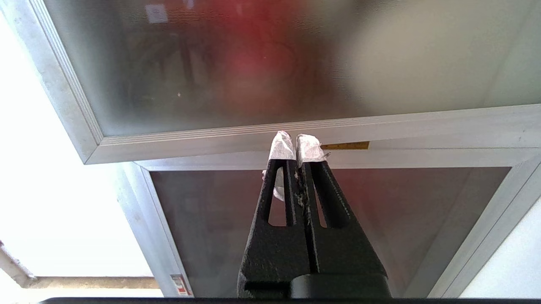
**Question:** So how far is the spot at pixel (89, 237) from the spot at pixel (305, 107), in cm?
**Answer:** 88 centimeters.

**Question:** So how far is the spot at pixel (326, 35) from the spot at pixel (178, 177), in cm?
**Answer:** 28 centimeters.

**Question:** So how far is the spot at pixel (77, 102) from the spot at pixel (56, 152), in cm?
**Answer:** 43 centimeters.

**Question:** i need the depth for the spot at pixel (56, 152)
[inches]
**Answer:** 26 inches.

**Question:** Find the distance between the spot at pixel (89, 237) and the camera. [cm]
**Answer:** 85 centimeters.

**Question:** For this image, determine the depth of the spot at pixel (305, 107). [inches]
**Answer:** 12 inches.

